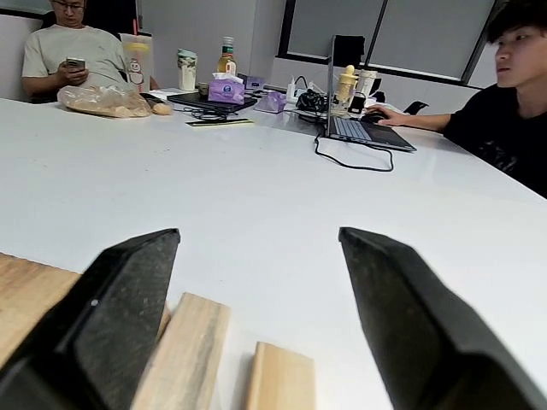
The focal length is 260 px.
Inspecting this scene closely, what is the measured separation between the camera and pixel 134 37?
644 mm

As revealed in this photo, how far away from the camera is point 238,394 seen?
5.30 inches

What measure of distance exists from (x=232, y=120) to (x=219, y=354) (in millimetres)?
619

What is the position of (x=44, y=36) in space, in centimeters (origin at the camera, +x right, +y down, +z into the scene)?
(-90.6, -73.8, 101.5)

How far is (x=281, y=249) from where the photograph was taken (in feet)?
0.786

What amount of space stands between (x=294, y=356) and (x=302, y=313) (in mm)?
44

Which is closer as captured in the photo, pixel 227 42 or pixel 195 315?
pixel 195 315

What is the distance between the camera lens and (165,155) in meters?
0.394

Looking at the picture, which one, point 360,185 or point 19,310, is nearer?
point 19,310

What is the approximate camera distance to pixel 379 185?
41.2 centimetres

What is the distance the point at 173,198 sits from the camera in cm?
29.2

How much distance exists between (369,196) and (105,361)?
0.363 meters

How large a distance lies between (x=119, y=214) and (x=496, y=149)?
3.177 feet

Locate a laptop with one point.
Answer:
[359,128]

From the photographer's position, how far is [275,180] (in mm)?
372

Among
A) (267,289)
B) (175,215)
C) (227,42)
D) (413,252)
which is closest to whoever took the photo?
(413,252)

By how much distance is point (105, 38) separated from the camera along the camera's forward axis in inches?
44.63

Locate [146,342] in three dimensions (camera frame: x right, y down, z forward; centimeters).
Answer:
(-3.5, 3.5, 7.5)
